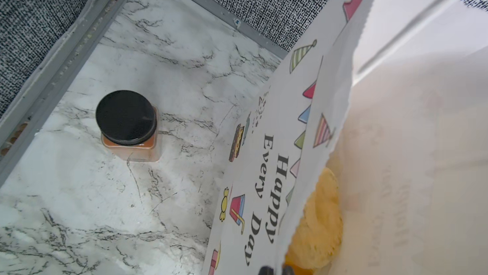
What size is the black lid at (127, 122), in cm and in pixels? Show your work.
Physical size ≈ 4.4 cm
Opposite edges: (117, 91), (135, 144)
Apparent size = √((135 - 117)² + (144 - 91)²) = 56 px
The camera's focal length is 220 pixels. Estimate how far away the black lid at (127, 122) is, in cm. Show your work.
Depth = focal length · physical size / apparent size = 220 · 4.4 / 56 = 17.3 cm
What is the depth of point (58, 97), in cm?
25.9
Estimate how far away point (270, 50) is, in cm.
38.4
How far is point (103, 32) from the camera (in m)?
0.288
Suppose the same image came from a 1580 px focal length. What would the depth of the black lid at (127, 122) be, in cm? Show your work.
Depth = focal length · physical size / apparent size = 1580 · 4.4 / 56 = 124.1 cm
